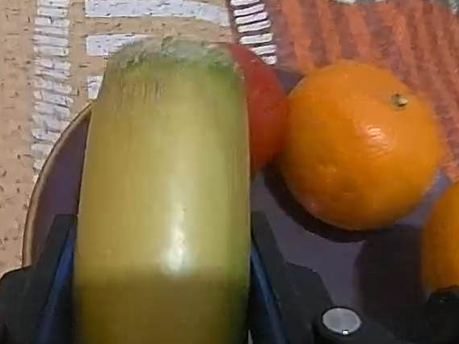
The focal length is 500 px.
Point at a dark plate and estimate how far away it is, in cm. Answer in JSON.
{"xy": [52, 178], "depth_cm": 15.0}
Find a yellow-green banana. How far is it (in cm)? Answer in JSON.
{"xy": [162, 308], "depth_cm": 8.3}
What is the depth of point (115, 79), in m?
0.104
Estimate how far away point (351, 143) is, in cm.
16.2
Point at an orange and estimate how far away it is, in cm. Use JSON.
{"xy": [360, 146], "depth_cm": 16.1}
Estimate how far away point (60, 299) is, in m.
0.088
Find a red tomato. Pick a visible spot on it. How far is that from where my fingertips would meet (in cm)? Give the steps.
Where the fingertips would meet: pixel (161, 230), depth ≈ 13.1 cm
Red tomato: pixel (263, 106), depth ≈ 16.8 cm
Ahead = object depth − fingertip depth = 16.8 − 13.1 = 3.7 cm
Right of the fingertips ≈ 3.5 cm
Down from the fingertips ≈ -3.3 cm
Distance = √(ahead² + right² + down²) = √(3.7² + 3.5² + (-3.3)²) = 6.1 cm
